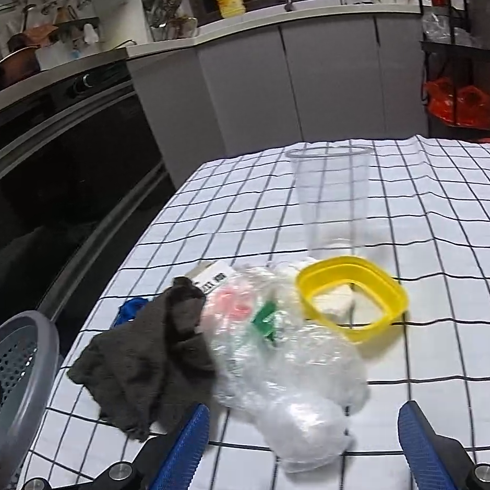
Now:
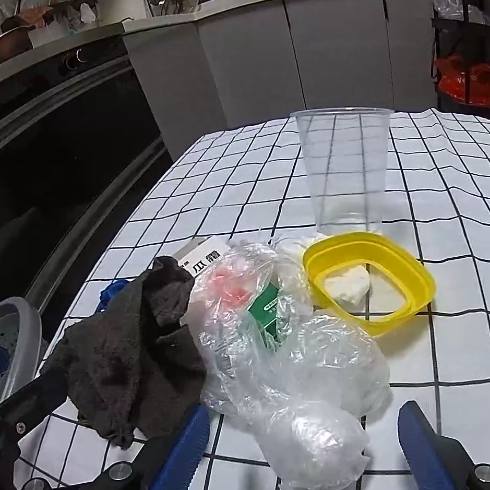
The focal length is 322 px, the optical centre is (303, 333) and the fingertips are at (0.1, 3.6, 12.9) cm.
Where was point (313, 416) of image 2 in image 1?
[304, 402]
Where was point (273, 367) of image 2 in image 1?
[272, 366]
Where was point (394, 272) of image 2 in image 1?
[374, 290]
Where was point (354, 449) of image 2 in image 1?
[338, 429]
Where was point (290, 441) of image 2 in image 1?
[286, 422]
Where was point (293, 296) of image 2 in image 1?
[288, 310]
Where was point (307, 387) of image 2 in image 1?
[299, 381]
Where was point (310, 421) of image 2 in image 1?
[301, 406]
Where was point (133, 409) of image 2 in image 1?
[155, 404]
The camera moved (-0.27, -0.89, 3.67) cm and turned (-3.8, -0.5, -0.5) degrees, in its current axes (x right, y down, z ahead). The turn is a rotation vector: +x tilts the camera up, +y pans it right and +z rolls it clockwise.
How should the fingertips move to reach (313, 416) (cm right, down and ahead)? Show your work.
In image 1: (304, 402)
Lens distortion: small
Without the rotation = (304, 402) rotated by (3.8, 0.5, 0.5) degrees = (306, 380)
Shift in y = 380 - 416 = -36 px
Pixels from centre = 380 - 333 = 47 px
Depth = (focal length * move down - pixels from centre * move ahead) / shift = (322 * (-0.89) - 47 * 3.67) / (-36) = (-286.58 - 172.49) / (-36) = -459.07 / (-36) = 12.8 cm
Right of the camera = (x - centre x) * depth / focal length = (313 - 303) * 12.8 / 322 = 0.4 cm
Down from the camera = (y - centre y) * depth / focal length = (416 - 333) * 12.8 / 322 = 3.3 cm
Offset = (right, down, depth) - fingertips = (0.4, 3.3, 12.8) - (0.1, 3.6, 12.9) = (0.3, -0.3, -0.1) cm
Between the fingers? yes
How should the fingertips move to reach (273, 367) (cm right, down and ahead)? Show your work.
In image 1: (272, 366)
Lens distortion: small
Without the rotation = (272, 366) rotated by (3.8, 0.5, 0.5) degrees = (275, 344)
Shift in y = 344 - 367 = -23 px
Pixels from centre = 344 - 333 = 11 px
Depth = (focal length * move down - pixels from centre * move ahead) / shift = (322 * (-0.89) - 11 * 3.67) / (-23) = (-286.58 - 40.37) / (-23) = -326.95 / (-23) = 14.2 cm
Right of the camera = (x - centre x) * depth / focal length = (273 - 303) * 14.2 / 322 = -1.3 cm
Down from the camera = (y - centre y) * depth / focal length = (367 - 333) * 14.2 / 322 = 1.5 cm
Offset = (right, down, depth) - fingertips = (-1.3, 1.5, 14.2) - (0.1, 3.6, 12.9) = (-1.4, -2.1, 1.3) cm
Between the fingers? no
